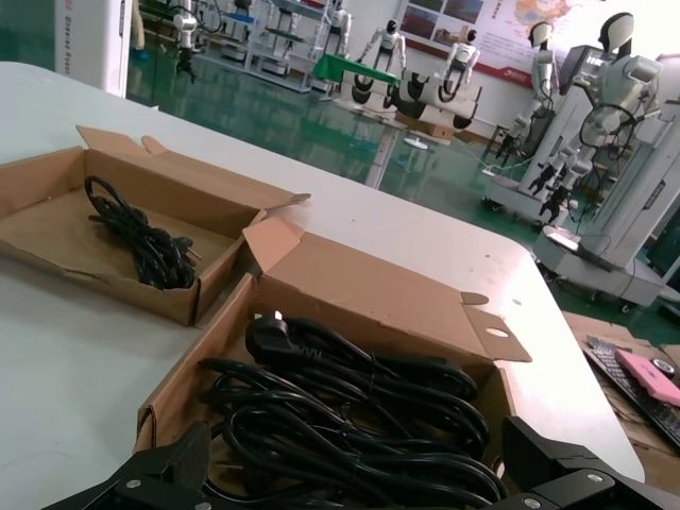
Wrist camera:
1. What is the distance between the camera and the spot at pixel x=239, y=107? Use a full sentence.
The estimated depth of the spot at pixel x=239, y=107 from the camera is 3.76 m.
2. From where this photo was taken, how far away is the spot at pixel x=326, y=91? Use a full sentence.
The spot at pixel x=326, y=91 is at a depth of 4.66 m.
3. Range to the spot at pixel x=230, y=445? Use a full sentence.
The range from the camera to the spot at pixel x=230, y=445 is 0.25 m.
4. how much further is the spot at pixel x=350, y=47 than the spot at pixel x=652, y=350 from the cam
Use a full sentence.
The spot at pixel x=350, y=47 is farther from the camera than the spot at pixel x=652, y=350 by 3.34 m.
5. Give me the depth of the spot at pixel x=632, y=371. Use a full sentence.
The estimated depth of the spot at pixel x=632, y=371 from the camera is 1.15 m.
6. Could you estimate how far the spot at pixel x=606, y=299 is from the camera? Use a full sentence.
The range from the camera to the spot at pixel x=606, y=299 is 2.21 m.
